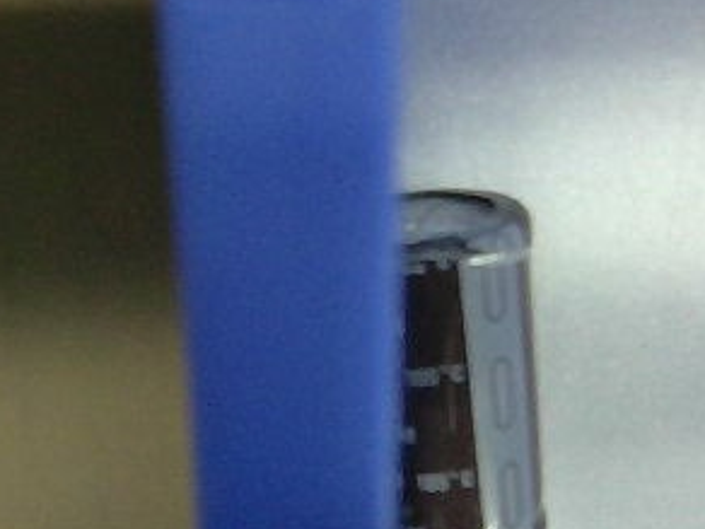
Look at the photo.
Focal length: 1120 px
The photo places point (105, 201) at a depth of 192 mm.
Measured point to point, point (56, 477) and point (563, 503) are 101 mm apart.
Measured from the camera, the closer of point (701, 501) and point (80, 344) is point (80, 344).
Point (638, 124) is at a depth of 211 mm.
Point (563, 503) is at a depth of 230 mm.
